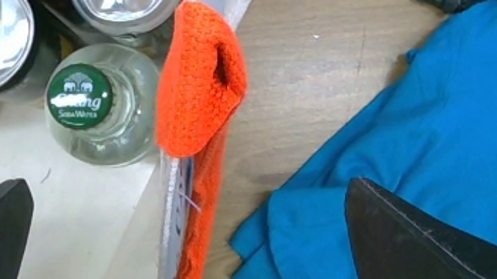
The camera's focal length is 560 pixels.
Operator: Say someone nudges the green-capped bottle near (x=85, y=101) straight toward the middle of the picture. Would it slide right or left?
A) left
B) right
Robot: B
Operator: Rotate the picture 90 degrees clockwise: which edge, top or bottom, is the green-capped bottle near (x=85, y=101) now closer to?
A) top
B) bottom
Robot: A
